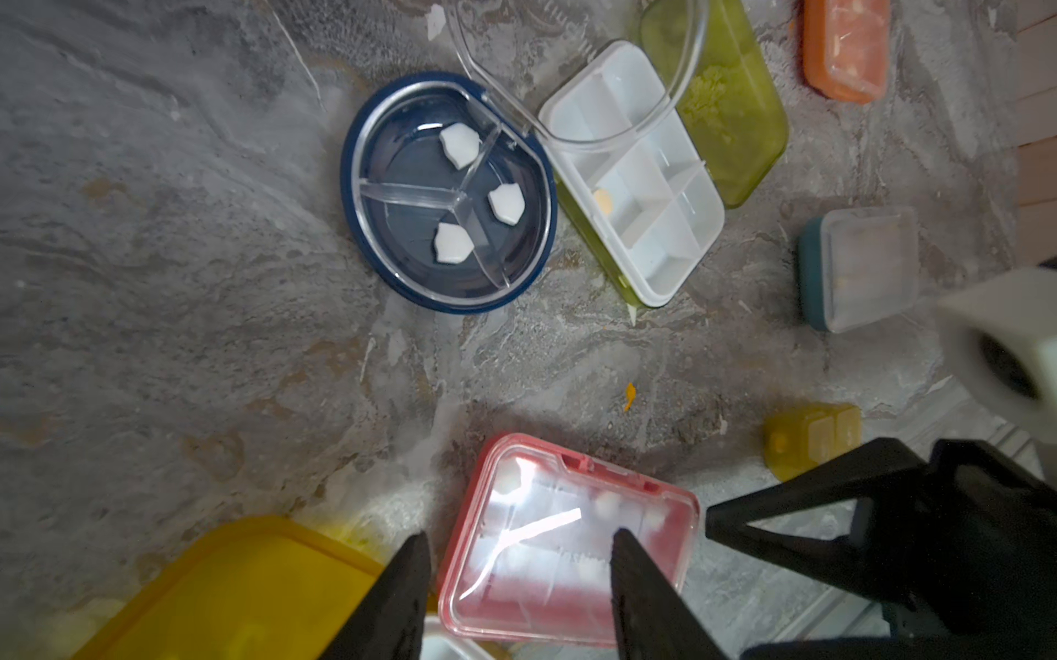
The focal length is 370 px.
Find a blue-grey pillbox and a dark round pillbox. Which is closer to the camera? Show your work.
Blue-grey pillbox: pixel (857, 268), depth ≈ 22.0 cm
Dark round pillbox: pixel (448, 191), depth ≈ 13.1 cm
Compare the depths: 13.1 < 22.0
Closer: dark round pillbox
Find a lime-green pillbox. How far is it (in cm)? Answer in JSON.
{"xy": [629, 171], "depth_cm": 15.4}
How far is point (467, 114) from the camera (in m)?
0.129
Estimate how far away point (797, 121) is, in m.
0.229
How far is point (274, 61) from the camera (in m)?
0.114
